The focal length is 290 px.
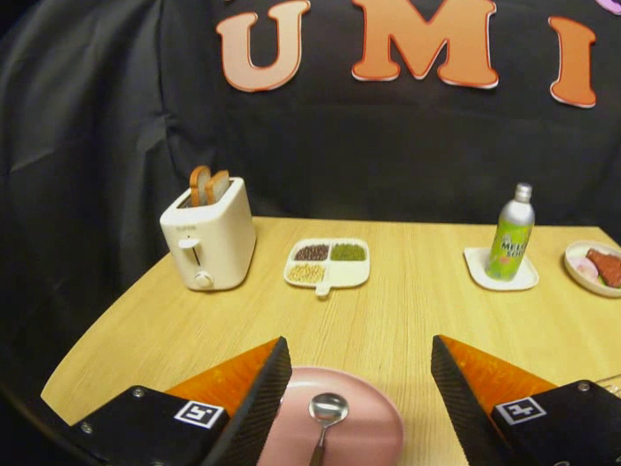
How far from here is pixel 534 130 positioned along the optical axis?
0.522 m

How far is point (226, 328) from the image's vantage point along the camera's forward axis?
0.436 metres

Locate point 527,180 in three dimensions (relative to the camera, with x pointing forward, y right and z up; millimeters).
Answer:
(593, 558, 158)

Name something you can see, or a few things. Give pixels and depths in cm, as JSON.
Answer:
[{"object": "cream toaster", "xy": [210, 239], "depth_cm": 46.6}, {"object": "metal spoon", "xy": [322, 436], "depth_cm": 24.0}, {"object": "green bottle", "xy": [513, 235], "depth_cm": 38.7}, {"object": "pink plate", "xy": [366, 433], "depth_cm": 23.8}]

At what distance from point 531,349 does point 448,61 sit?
697 millimetres

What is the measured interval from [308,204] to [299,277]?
38.1cm

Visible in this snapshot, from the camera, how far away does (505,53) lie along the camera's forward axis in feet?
1.457

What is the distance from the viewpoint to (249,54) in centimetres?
65.6

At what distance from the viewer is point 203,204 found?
50.8cm

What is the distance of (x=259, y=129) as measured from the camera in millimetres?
785

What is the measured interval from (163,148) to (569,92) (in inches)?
48.59

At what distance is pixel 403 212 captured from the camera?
30.20 inches

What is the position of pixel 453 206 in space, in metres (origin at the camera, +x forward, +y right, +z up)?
(0.707, 0.379, 0.080)

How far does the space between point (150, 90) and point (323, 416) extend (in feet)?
3.486

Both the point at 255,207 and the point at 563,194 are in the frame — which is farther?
the point at 255,207

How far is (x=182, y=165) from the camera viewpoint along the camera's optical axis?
911mm

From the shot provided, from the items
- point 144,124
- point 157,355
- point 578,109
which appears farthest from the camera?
point 144,124

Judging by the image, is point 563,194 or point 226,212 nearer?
point 226,212
